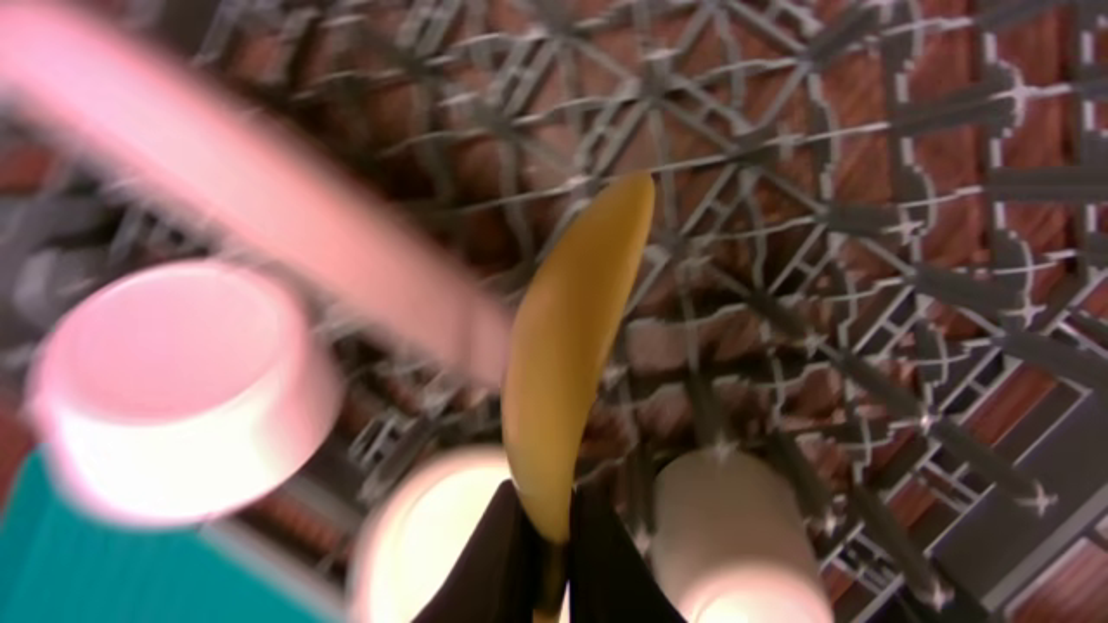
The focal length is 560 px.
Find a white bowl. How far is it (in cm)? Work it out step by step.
Location: (186, 388)
Edge pixels: (123, 279), (237, 507)
Span in the image = √((237 − 123)² + (507 − 279)²) = 255 px
Real span ≈ 10.8 cm
Depth = focal length × real span / span in the image = 560 × 10.8 / 255 = 23.7 cm
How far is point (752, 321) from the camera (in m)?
0.295
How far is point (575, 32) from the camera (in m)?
0.267
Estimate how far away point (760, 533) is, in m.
0.219
